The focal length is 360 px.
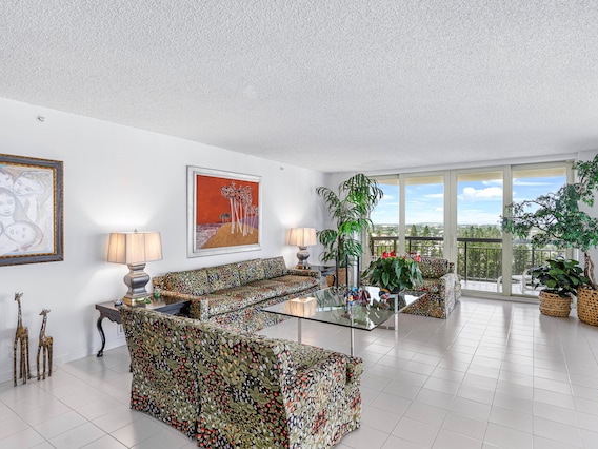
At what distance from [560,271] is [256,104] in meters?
4.72

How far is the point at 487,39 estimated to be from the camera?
201cm

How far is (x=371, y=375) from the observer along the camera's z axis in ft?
10.2

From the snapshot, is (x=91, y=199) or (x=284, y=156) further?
(x=284, y=156)

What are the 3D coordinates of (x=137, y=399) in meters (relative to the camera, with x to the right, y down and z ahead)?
(-1.15, 1.25, 2.55)

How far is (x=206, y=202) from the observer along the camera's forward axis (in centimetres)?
481

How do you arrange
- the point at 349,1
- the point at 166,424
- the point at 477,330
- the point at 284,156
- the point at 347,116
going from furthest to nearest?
the point at 284,156, the point at 477,330, the point at 347,116, the point at 166,424, the point at 349,1

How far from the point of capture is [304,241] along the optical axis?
20.3 feet

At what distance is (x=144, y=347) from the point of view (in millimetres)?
2383

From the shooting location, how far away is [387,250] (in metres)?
7.22

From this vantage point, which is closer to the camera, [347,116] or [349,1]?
[349,1]

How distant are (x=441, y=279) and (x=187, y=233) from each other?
3499mm

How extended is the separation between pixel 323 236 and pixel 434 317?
2508mm

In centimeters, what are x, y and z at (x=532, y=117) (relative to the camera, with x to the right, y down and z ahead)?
(231, -106, 351)

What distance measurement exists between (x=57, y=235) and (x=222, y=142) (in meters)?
2.16

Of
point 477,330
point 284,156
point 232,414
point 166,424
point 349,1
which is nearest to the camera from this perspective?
point 349,1

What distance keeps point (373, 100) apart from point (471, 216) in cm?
407

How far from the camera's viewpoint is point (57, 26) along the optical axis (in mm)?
1906

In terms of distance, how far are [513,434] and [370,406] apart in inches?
35.8

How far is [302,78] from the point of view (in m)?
2.59

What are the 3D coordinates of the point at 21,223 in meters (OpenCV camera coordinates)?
(-2.39, 0.00, 3.10)

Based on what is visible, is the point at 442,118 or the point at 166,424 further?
the point at 442,118

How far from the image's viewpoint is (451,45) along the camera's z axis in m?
2.09
